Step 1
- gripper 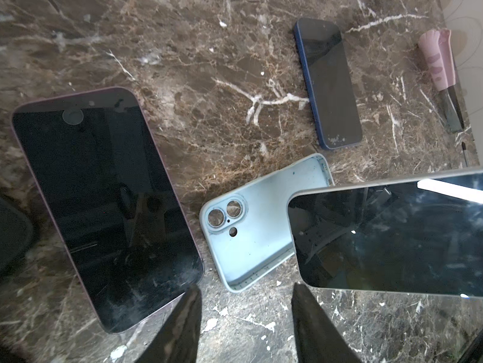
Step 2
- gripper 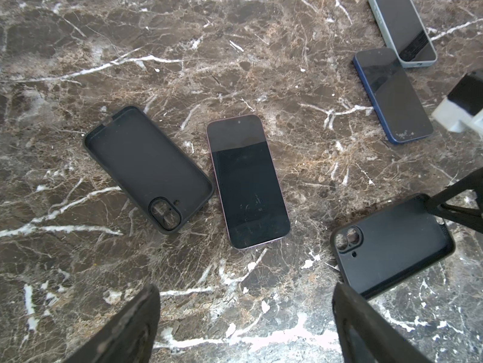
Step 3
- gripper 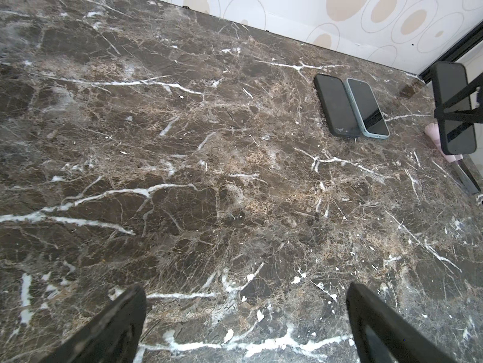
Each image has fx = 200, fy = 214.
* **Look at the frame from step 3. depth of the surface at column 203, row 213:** 25.7 cm
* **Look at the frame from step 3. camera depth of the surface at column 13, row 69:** 26.0 cm
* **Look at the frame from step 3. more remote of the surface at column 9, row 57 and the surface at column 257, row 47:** the surface at column 257, row 47
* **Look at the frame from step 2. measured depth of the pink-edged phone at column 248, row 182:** 23.6 cm
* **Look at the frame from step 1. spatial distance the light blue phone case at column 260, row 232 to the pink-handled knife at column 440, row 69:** 43.4 cm
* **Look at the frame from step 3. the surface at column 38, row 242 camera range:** 20.2 cm
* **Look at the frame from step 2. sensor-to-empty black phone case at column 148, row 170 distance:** 23.7 cm
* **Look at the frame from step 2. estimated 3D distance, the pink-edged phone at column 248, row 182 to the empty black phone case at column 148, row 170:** 11.6 cm
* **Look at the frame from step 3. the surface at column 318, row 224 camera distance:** 30.2 cm
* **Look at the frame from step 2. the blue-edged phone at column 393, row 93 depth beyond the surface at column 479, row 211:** 7.5 cm
